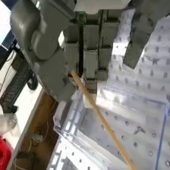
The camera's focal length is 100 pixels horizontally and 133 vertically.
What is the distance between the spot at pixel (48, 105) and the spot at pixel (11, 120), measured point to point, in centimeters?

approximately 103.8cm

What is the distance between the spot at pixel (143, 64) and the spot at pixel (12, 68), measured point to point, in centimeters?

approximately 92.3cm

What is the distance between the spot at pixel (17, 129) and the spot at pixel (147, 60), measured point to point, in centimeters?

approximately 59.7cm

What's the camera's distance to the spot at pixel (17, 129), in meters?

approximately 0.513m

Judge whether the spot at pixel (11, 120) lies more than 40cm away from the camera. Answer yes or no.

yes

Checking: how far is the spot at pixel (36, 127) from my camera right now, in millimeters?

approximately 1498mm

